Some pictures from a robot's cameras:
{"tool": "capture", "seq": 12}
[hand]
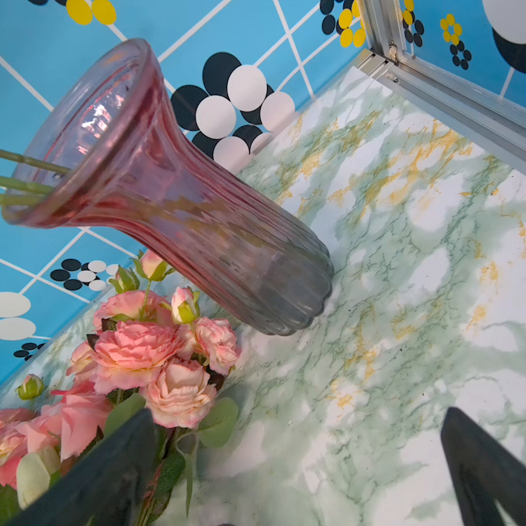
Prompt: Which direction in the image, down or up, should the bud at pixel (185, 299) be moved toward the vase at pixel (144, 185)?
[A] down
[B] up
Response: [B] up

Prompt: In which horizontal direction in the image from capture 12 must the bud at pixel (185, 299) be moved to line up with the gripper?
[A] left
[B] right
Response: [B] right

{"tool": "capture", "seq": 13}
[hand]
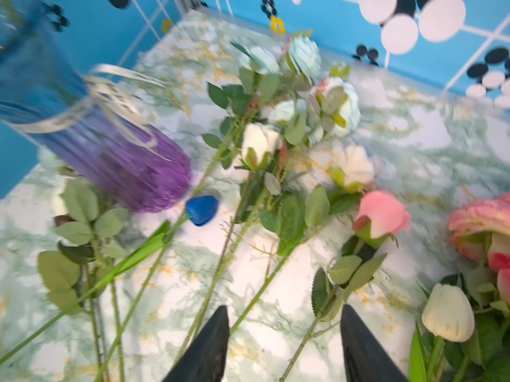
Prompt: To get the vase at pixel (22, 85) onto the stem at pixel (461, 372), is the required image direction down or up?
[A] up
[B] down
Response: [B] down

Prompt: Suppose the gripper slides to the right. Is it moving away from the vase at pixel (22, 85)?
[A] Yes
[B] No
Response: [A] Yes

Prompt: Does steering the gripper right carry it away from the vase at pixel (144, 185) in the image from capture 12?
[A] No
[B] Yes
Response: [B] Yes

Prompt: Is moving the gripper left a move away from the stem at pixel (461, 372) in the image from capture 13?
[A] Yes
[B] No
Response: [A] Yes

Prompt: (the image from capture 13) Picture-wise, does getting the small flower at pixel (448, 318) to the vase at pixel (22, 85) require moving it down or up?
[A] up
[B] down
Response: [A] up

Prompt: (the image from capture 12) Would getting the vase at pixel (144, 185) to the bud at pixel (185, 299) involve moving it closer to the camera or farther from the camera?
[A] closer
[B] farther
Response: [B] farther

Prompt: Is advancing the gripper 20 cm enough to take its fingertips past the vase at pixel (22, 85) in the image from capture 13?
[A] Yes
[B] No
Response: [A] Yes

